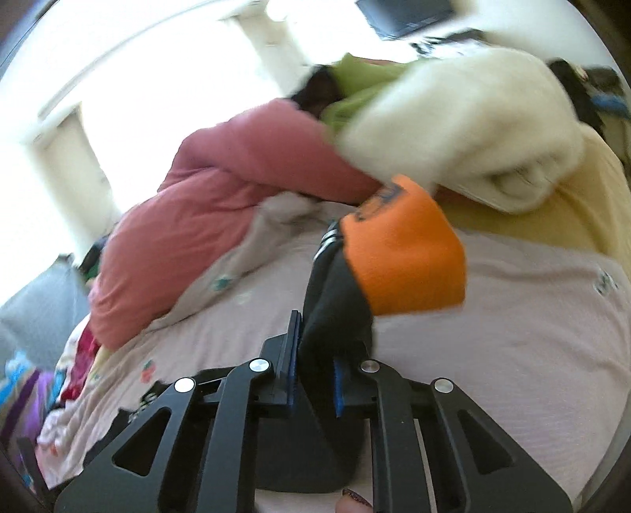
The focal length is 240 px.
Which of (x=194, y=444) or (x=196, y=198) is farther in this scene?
(x=196, y=198)

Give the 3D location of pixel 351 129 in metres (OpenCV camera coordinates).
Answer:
(0.041, -0.141, 0.236)

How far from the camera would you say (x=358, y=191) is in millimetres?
391

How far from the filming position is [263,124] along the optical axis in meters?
0.369

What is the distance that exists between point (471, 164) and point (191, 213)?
1.638 ft

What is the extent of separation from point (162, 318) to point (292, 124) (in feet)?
1.600

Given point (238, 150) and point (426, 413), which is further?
point (238, 150)

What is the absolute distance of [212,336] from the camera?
0.366 m

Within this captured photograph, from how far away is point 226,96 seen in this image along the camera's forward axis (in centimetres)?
230.6

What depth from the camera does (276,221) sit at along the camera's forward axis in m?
0.463

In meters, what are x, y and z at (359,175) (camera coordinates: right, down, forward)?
(0.070, -0.126, 0.350)

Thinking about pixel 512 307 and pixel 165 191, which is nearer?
pixel 512 307

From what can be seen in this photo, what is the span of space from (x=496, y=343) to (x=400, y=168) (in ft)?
0.598

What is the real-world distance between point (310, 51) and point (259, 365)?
3.232 meters

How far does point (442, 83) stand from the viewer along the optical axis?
0.537 feet

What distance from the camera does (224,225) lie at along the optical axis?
1.616 feet

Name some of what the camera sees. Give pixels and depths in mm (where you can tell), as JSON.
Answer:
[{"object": "orange cuff", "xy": [406, 253]}, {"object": "white fluffy garment", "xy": [465, 134], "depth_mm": 157}]

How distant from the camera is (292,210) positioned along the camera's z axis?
1.464ft
